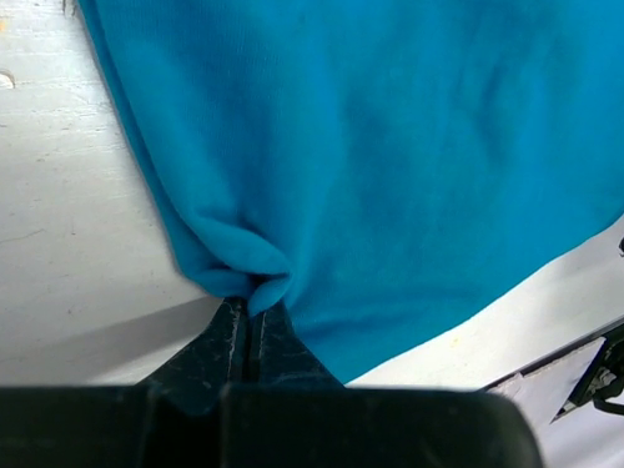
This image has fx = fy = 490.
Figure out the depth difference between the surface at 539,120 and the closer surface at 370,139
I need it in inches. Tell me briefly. Just about 1.5 inches.
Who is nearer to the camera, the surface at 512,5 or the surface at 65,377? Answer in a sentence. The surface at 65,377 is closer.
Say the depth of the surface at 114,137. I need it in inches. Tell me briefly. 4.2 inches, roughly.
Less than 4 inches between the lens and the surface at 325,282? no
